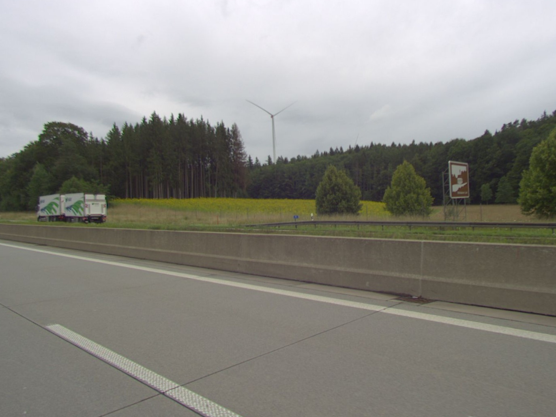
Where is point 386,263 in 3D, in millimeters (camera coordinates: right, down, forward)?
(2054, 1011, 7553)

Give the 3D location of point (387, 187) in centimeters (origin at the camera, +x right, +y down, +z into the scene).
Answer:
(1103, -209, 4029)

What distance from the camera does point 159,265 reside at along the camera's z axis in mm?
12098

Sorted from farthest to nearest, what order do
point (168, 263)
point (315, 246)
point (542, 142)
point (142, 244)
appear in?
point (542, 142)
point (142, 244)
point (168, 263)
point (315, 246)

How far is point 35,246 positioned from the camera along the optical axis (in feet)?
66.5

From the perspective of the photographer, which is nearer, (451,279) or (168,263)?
(451,279)

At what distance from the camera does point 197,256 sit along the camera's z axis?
1174 centimetres

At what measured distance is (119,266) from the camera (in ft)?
39.1

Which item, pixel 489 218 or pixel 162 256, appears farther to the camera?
pixel 489 218

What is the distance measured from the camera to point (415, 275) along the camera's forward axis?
7153 millimetres

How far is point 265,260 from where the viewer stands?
9809mm

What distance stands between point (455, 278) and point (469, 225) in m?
18.8

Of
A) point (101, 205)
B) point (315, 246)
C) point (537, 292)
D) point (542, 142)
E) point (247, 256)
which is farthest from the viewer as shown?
point (101, 205)

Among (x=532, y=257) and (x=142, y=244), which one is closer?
(x=532, y=257)

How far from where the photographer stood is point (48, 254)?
15.9 meters

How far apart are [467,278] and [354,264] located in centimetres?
217

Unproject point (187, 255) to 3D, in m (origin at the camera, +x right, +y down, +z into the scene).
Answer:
(-2.65, 1.35, 12.04)

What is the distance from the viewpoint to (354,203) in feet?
147

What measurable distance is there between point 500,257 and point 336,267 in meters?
3.13

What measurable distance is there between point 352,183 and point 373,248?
3853cm

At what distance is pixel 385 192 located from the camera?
4006 cm

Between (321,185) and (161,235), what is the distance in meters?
34.2

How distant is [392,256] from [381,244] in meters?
0.31
